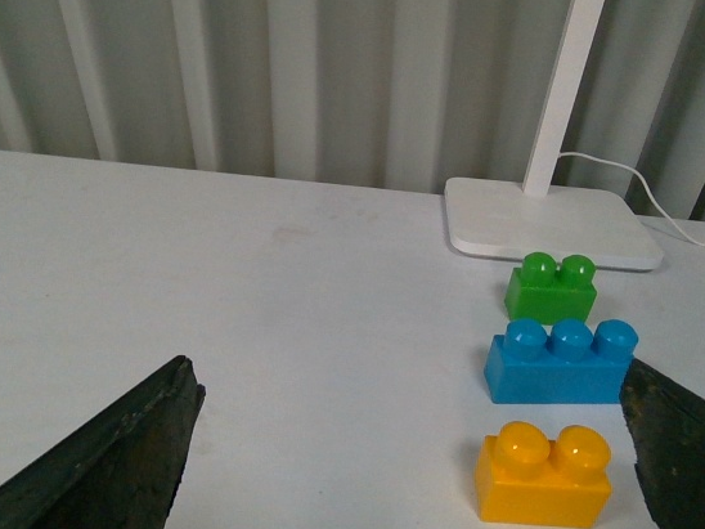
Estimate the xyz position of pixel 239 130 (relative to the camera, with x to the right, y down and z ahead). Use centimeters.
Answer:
(-15.0, -17.9, 69.3)

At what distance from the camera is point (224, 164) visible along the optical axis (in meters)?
0.708

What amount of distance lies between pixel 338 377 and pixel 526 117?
425 mm

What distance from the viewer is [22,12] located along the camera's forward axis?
64.3 cm

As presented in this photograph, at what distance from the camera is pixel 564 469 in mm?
260

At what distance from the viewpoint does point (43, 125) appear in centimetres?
72.2

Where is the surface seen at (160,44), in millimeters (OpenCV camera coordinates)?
(-239, -273, 644)

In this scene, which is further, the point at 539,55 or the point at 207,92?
the point at 207,92

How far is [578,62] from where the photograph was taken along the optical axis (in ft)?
1.713

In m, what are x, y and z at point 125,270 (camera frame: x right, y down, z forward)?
(-0.213, 0.006, 0.482)

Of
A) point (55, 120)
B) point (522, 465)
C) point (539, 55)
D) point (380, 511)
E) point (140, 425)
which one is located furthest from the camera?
point (55, 120)

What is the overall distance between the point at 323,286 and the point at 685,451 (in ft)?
1.315

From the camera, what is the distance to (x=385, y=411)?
1.144 ft

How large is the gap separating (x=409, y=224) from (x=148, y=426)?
1.726 ft

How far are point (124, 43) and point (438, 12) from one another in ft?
1.271

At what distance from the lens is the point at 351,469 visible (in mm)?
308

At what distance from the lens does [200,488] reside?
0.962 feet

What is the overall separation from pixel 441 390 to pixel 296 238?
0.813 ft

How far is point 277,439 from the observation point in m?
0.325

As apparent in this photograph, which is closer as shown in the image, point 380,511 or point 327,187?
point 380,511

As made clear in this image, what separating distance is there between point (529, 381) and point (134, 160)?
0.612 metres

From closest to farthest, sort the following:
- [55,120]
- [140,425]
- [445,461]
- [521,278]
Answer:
[140,425] < [445,461] < [521,278] < [55,120]
